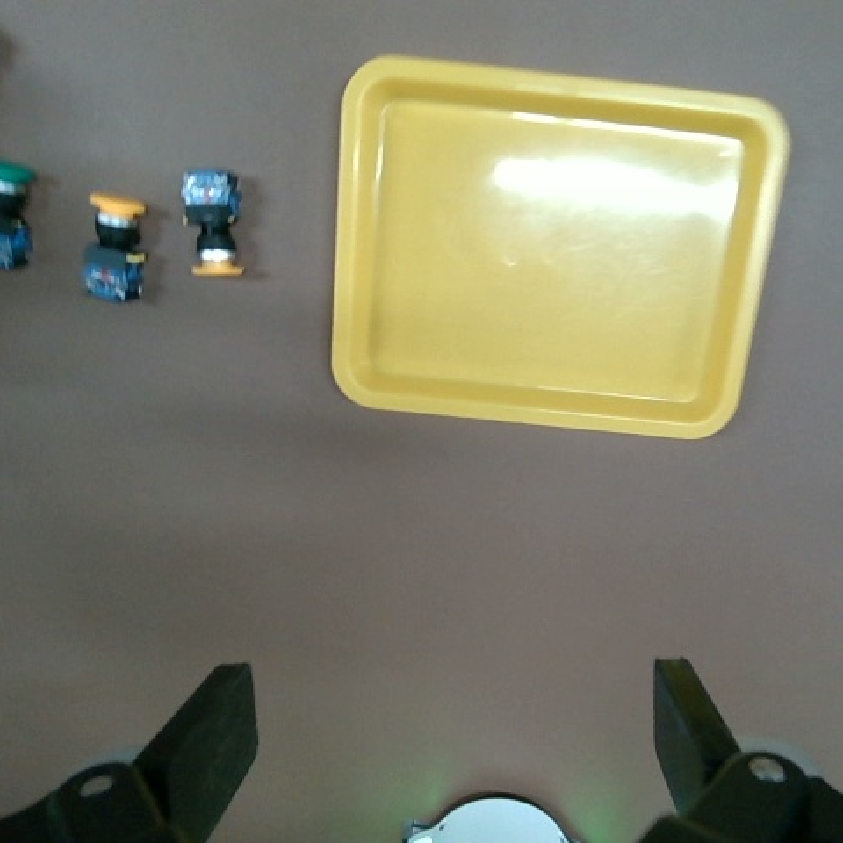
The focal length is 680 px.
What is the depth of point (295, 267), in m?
0.558
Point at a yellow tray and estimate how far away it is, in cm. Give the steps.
Pixel: (552, 241)
Endpoints: (337, 227), (762, 269)
Size in pixels = √((762 − 337)² + (269 − 227)²) = 427 px
Actual size ≈ 33.3 cm
Distance = focal length × actual size / size in pixels = 680 × 33.3 / 427 = 53.0 cm
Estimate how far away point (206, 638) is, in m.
0.648
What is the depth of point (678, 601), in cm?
63.1
